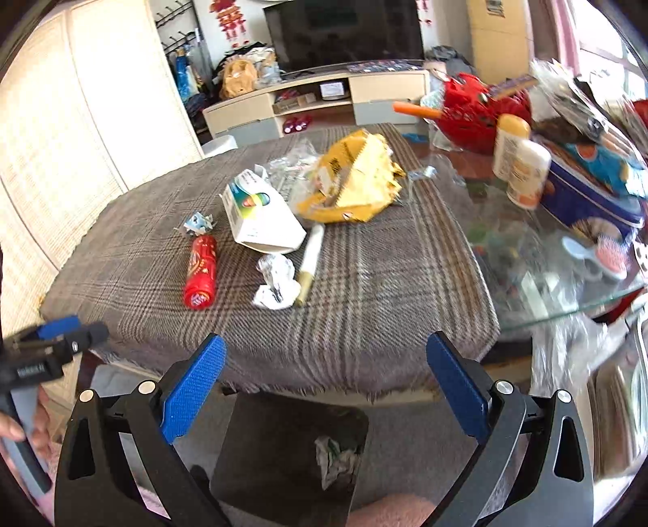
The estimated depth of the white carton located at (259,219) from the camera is 21 centimeters.
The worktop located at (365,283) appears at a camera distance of 21 centimeters.
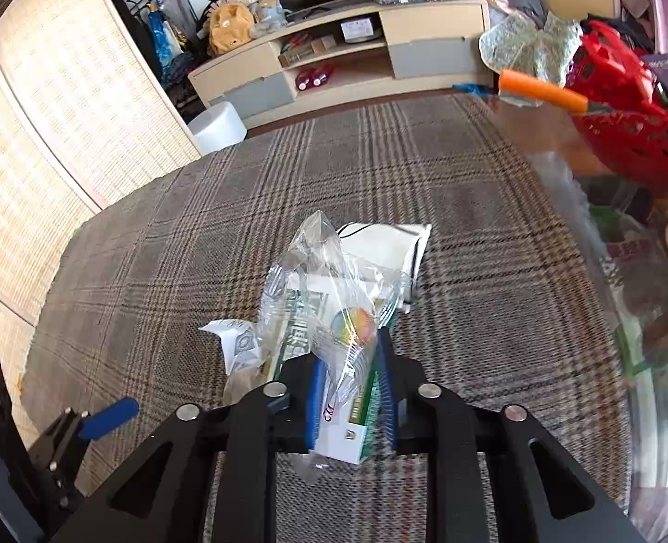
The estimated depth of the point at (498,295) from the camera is 16 centimeters.
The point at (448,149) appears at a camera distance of 24 centimeters.
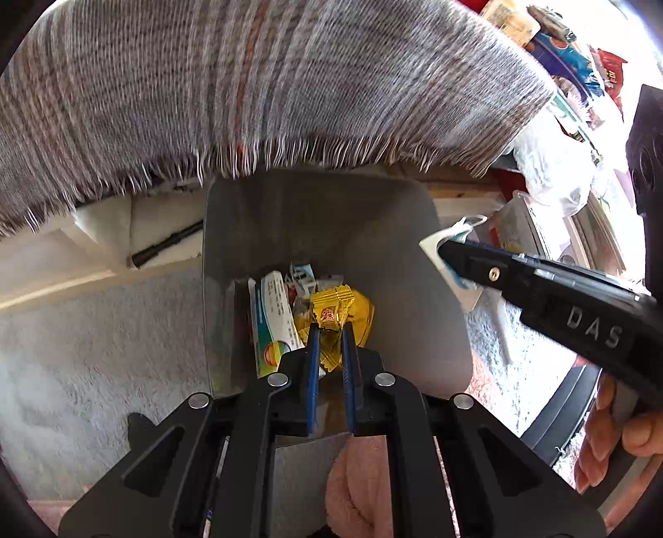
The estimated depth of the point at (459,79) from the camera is 12 centimeters.
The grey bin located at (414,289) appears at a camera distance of 24 centimeters.
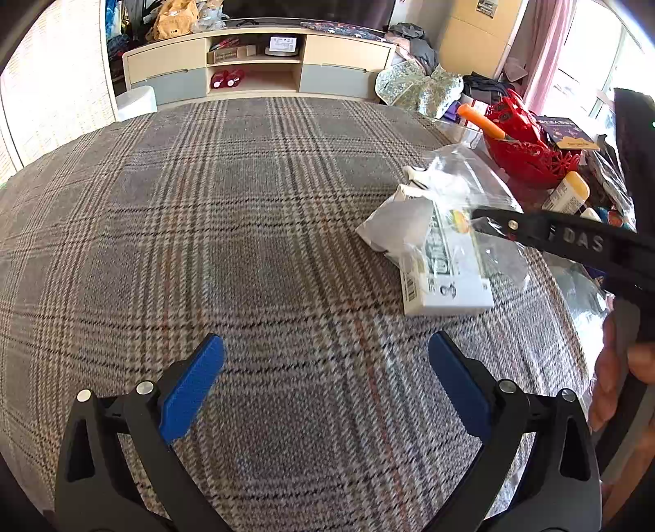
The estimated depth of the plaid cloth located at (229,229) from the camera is 18 centimeters.
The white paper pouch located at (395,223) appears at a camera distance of 17 centimeters.
